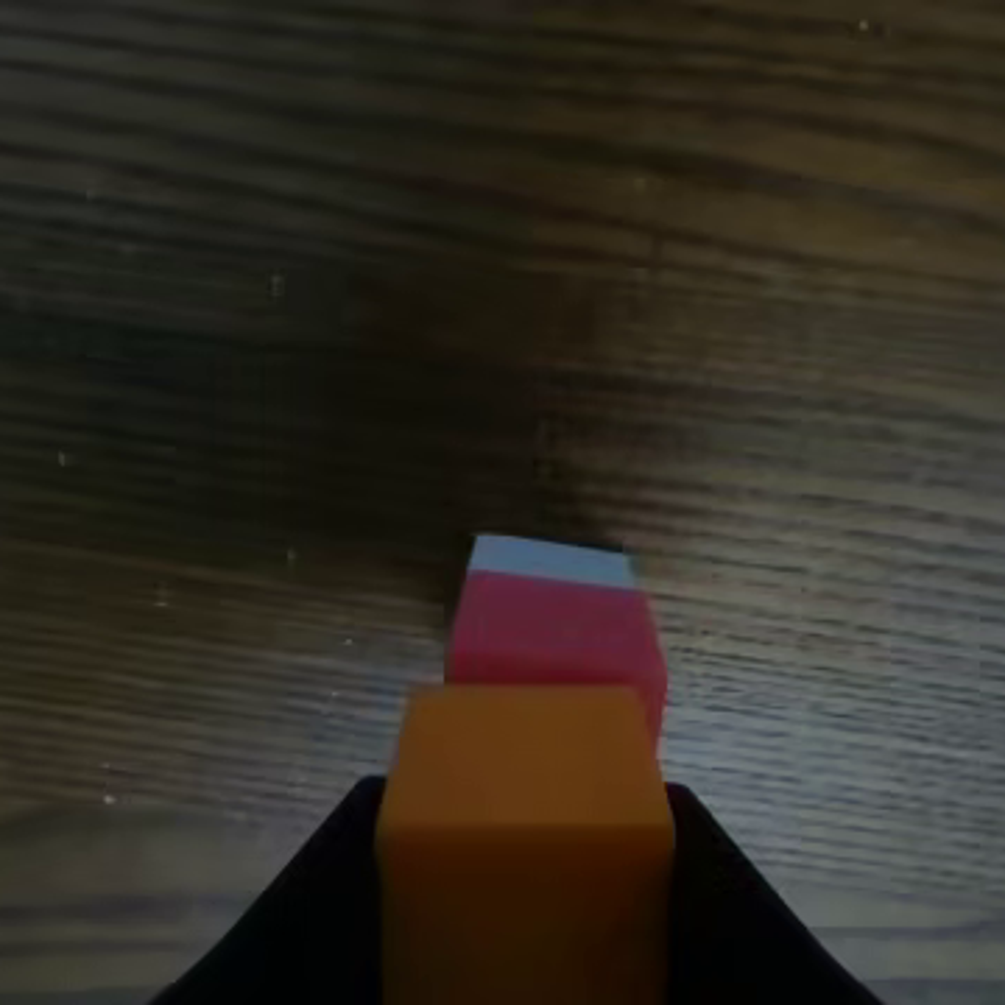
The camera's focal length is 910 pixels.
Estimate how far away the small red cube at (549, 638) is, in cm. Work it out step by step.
True size ~ 2.9 cm
Edges: (455, 611), (665, 671)
Size in the image = sqrt((665 - 455)**2 + (671 - 611)**2) = 218 px
Distance = focal length * true size / size in the image = 910 * 2.9 / 218 = 12.1 cm
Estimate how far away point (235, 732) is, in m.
0.164
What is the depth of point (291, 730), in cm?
16.3
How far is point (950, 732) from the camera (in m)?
0.159
